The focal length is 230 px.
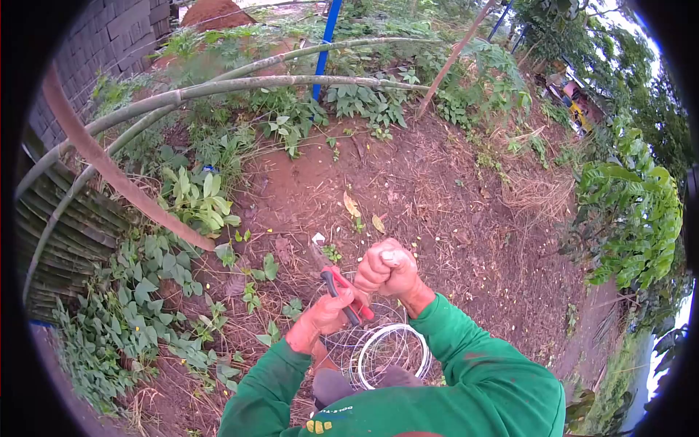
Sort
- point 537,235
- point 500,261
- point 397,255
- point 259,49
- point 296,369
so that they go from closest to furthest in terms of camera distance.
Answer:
point 397,255 → point 296,369 → point 259,49 → point 500,261 → point 537,235

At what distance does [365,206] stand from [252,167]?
767 millimetres

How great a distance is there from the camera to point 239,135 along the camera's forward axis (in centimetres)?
111.2

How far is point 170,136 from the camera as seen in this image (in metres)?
1.011

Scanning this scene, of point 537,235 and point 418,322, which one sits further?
point 537,235

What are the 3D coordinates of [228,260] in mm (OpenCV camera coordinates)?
(-657, 211, 1005)

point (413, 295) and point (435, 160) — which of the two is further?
point (435, 160)

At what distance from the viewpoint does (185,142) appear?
1.053m

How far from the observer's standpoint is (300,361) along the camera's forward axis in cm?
33.4

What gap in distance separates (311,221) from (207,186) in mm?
675

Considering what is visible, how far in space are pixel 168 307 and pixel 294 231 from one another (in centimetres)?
90.0

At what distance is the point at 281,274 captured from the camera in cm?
115.1

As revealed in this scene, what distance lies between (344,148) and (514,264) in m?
1.931

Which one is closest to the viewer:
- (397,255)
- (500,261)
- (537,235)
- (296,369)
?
(397,255)

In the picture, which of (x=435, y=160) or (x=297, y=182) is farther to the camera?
(x=435, y=160)

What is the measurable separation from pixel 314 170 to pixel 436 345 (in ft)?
4.114

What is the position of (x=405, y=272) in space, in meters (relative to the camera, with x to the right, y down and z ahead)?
(0.066, 0.070, 0.287)

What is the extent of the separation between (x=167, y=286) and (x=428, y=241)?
1.699m

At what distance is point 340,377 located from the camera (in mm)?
659

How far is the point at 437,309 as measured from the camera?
12.73 inches

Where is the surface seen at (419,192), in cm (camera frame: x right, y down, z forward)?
(47.7, -20.0, 163.6)

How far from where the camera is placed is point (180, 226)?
0.740m

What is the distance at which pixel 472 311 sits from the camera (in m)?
1.519
